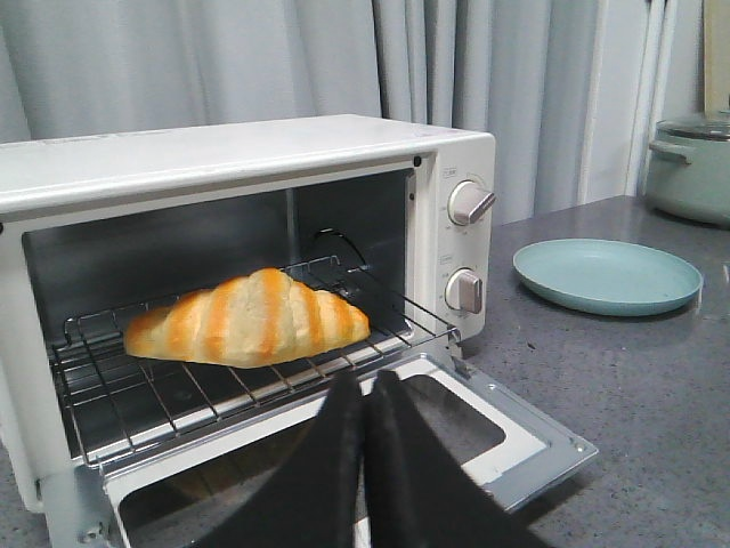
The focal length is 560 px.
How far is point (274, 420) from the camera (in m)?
0.371
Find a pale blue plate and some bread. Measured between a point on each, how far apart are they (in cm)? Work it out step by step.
Pale blue plate: pixel (597, 276), depth ≈ 64.2 cm
Bread: pixel (262, 319), depth ≈ 35.3 cm
Difference across the image ≈ 32.7 cm
Depth difference = 64.2 − 35.3 = 28.9 cm
Straight-line distance = √(difference across the image² + depth difference²) = √(32.7² + 28.9²) = 43.6 cm
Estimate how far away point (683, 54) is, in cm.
96.9
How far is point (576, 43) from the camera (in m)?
0.845
